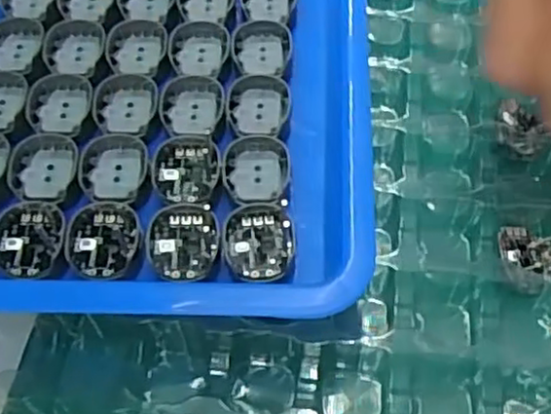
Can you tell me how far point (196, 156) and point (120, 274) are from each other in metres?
0.053

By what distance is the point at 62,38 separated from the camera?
295mm

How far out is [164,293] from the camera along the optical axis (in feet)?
0.734

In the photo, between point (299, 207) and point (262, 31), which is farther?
point (262, 31)

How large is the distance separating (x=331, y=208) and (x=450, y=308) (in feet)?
0.202

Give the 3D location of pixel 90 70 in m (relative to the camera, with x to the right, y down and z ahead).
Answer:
(-0.077, -0.057, 0.287)

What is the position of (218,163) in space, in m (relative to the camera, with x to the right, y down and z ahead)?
(-0.021, -0.017, 0.259)

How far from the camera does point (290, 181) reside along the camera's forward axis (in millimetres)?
258

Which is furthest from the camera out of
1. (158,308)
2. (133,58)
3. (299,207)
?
(133,58)

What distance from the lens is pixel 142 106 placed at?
276 millimetres

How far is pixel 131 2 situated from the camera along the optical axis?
30.4cm

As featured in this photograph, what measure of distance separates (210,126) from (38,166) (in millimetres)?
67

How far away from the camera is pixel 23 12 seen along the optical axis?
0.305 metres

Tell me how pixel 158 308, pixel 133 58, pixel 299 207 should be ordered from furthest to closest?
1. pixel 133 58
2. pixel 299 207
3. pixel 158 308

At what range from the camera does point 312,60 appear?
0.947 feet

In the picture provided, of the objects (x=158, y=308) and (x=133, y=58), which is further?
(x=133, y=58)

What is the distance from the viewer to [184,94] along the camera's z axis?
280 millimetres

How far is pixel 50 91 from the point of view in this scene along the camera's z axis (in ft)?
0.923

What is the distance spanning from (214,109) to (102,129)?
4.4 centimetres

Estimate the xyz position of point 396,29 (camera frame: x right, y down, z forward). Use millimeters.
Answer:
(59, -86, 328)

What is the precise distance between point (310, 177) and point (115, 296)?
8.5 centimetres

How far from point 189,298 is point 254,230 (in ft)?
0.123
